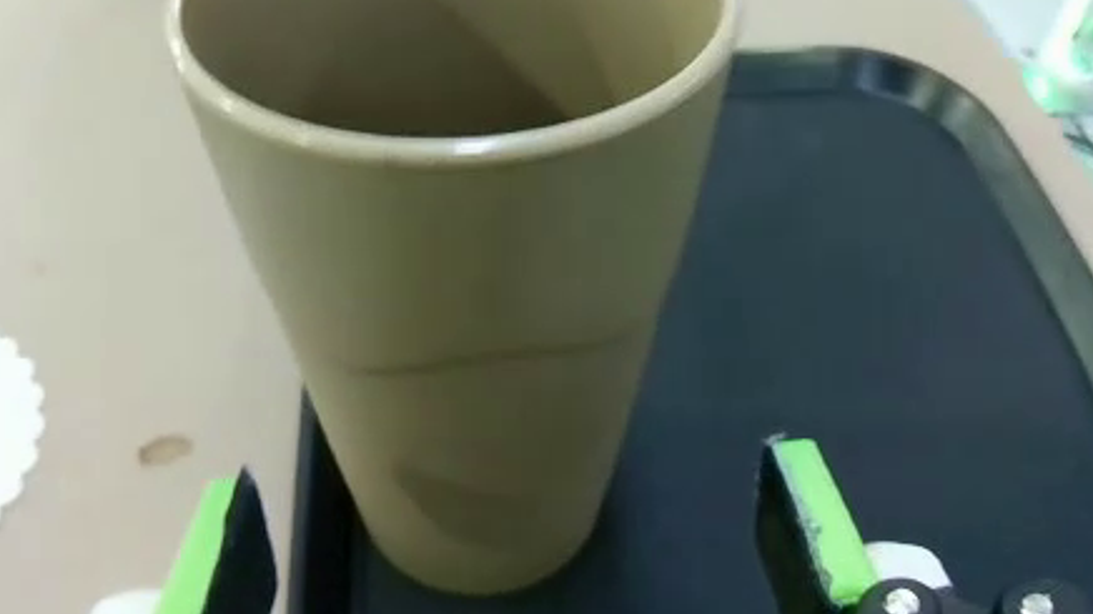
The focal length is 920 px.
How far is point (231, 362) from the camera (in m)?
0.276
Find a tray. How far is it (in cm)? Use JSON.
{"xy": [888, 296], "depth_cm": 27.9}
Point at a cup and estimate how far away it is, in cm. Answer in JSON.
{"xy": [452, 68], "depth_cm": 18.8}
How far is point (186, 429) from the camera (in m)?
0.258
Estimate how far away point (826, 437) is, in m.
0.244
